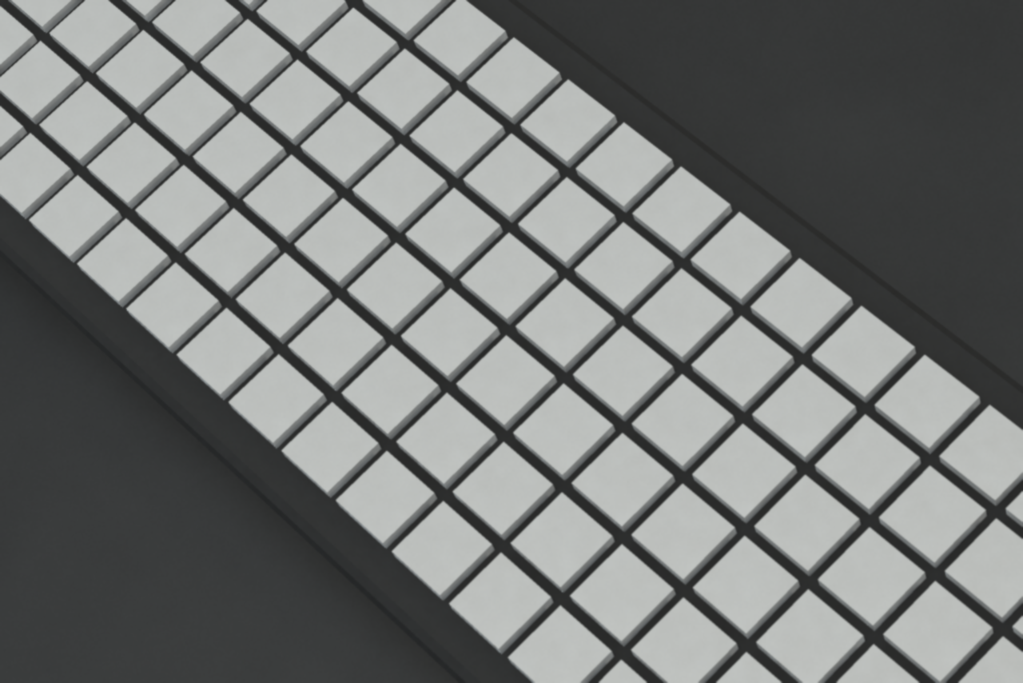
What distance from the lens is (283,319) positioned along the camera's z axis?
0.711 metres

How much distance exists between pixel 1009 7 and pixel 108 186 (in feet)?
0.721

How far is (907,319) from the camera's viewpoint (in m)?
0.679

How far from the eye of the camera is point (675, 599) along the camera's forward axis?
0.660 m

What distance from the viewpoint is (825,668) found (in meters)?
0.642

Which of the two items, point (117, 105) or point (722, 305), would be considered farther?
point (117, 105)

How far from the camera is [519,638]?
664mm

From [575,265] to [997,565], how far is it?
124mm

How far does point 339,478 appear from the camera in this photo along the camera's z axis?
68.8cm

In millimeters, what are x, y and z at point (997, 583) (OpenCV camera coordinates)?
(102, 51, 643)

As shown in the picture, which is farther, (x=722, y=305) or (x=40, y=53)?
(x=40, y=53)

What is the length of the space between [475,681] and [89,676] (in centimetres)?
9.5

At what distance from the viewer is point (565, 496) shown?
26.53 inches

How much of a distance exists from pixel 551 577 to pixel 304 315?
9.2cm

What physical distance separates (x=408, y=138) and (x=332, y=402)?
72mm

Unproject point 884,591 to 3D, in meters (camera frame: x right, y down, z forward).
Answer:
(0.079, 0.053, 0.647)

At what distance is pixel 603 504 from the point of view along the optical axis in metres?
0.671

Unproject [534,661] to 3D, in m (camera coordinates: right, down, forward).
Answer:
(0.005, 0.069, 0.657)

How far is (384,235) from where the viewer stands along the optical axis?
0.715 metres

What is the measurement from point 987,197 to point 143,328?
0.199 m
